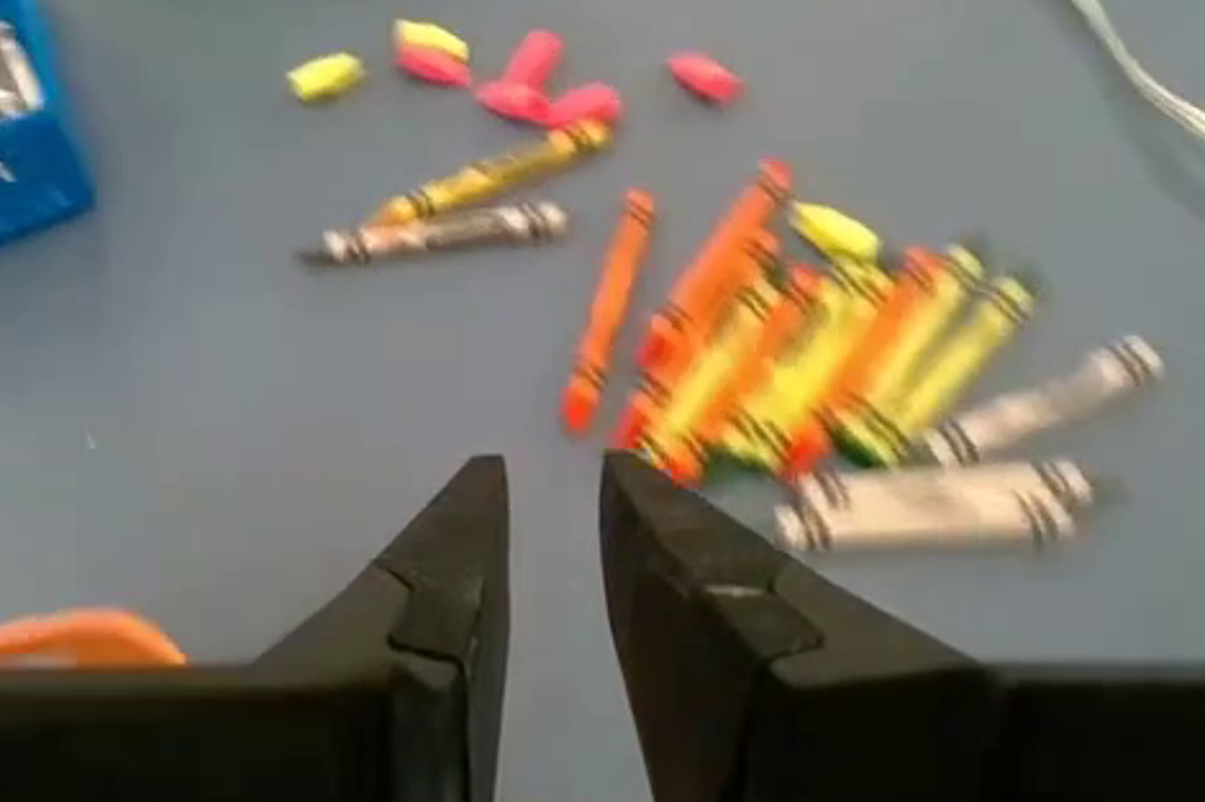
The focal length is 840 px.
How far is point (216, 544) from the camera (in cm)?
24.2
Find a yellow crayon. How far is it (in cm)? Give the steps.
Position in the image: (496, 175)
Opposite edges: (376, 224), (608, 128)
Size in pixels = √((608 − 376)² + (224 − 128)²) = 251 px
Actual size ≈ 8.8 cm
Distance from the camera = focal length × actual size / size in pixels = 840 × 8.8 / 251 = 29.5 cm
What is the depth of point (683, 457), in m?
0.240
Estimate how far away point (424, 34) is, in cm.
31.6
